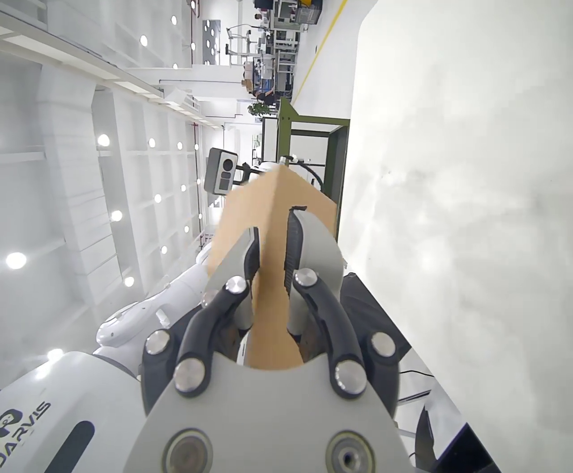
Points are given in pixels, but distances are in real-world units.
Between the spot at pixel (55, 35) and the spot at pixel (64, 114), the distance is 1.12 metres.
The spot at pixel (316, 313) appears at a camera distance of 0.07 metres.
Of the spot at pixel (66, 145) and the spot at pixel (360, 236), the one nearer the lens is the spot at pixel (360, 236).
The estimated depth of the spot at pixel (55, 35) from the camera is 2.68 metres.
The spot at pixel (174, 242) lies at roughly 6.02 metres from the camera.
